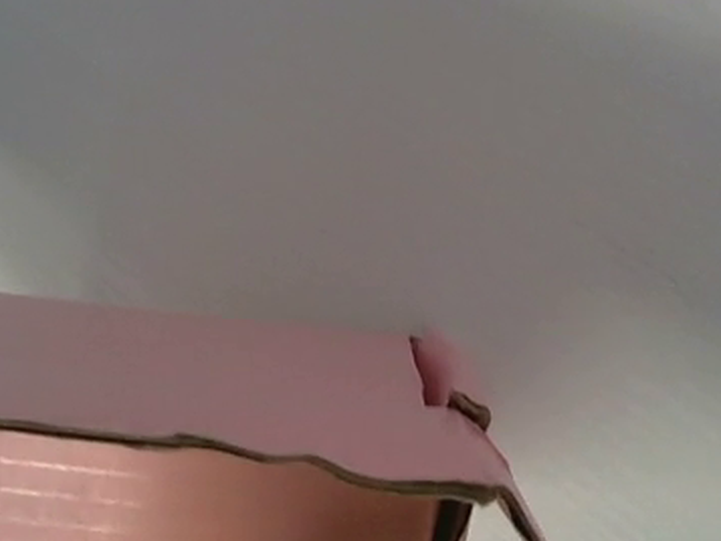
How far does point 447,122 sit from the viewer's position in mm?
207

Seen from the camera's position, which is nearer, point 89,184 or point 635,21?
point 635,21

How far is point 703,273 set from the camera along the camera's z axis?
0.18 meters

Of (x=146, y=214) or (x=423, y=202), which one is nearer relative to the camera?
(x=423, y=202)

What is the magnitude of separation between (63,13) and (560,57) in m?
0.16

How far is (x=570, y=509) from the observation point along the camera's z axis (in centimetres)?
18.3

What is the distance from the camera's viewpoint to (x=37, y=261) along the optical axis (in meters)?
0.25

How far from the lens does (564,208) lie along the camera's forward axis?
0.19m

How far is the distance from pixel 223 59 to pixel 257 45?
0.01 metres

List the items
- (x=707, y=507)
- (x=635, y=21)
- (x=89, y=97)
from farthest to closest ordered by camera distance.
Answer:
1. (x=89, y=97)
2. (x=635, y=21)
3. (x=707, y=507)

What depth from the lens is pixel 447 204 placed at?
0.20 m

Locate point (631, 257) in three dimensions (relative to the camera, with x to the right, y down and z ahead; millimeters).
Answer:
(65, -3, 186)

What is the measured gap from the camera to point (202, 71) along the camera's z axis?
0.24 m

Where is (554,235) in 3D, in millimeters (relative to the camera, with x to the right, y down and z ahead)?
(48, -9, 193)

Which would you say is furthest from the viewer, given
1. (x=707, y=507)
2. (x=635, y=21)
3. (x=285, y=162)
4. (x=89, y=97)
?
(x=89, y=97)

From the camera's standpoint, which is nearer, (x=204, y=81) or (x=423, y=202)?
(x=423, y=202)

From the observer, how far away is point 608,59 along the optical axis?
0.19m

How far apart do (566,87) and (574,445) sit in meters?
0.09

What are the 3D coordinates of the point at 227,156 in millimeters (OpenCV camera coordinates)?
(-38, -33, 230)

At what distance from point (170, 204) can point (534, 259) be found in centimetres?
10.7

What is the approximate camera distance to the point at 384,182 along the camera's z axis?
0.693 ft

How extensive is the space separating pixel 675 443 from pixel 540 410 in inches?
1.26

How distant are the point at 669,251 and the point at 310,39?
0.11m
